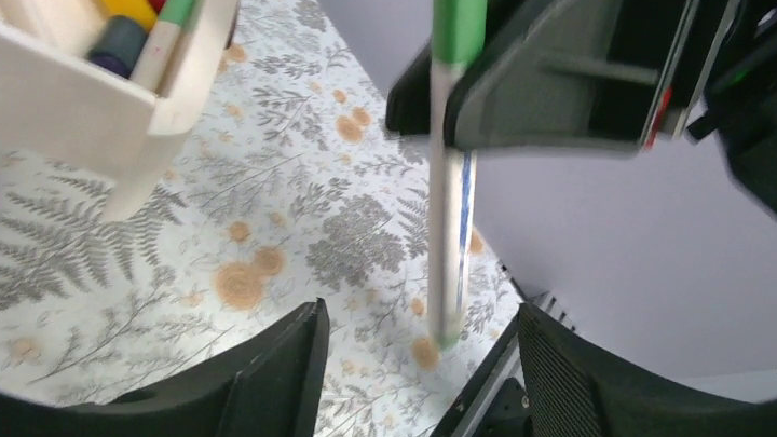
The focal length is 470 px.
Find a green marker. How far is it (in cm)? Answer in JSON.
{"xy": [454, 185], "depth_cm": 11.8}
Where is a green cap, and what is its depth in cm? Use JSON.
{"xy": [178, 9], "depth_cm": 26.0}
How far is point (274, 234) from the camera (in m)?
0.464
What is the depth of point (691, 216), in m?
0.633
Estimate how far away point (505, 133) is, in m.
0.120
